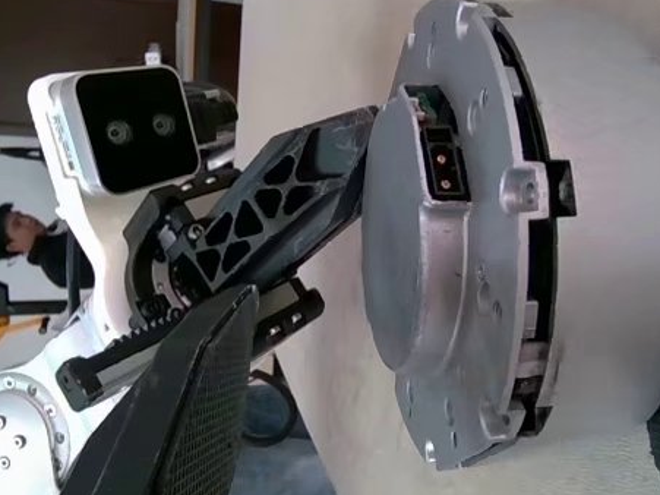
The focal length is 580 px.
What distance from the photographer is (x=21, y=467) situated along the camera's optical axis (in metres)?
0.251

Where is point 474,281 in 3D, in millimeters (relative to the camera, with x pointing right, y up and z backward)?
(20, -5, -79)

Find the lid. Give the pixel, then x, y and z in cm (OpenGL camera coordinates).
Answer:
(447, 237), at (1.7, 0.1, -8.0)

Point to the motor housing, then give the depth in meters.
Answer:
(608, 223), 0.068 meters

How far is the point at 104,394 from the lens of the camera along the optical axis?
0.153 meters

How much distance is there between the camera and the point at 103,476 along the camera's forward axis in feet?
0.208

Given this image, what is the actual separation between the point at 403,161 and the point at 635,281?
39 mm

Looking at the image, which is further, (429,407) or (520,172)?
(429,407)

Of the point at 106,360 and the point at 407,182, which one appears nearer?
the point at 407,182

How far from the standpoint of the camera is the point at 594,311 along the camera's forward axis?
0.074 meters

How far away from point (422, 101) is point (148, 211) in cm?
10.4

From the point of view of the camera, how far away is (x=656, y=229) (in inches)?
2.70

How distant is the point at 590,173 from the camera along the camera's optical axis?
0.227 ft

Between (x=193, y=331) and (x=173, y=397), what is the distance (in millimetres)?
14

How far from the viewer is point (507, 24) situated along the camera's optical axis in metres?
0.079

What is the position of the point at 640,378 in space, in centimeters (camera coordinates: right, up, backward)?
(4.3, -1.8, -7.7)

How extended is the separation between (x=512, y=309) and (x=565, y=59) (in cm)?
3.5

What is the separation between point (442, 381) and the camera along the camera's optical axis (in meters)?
0.092

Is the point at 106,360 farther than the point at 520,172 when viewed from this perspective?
Yes

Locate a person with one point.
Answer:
[30,243]
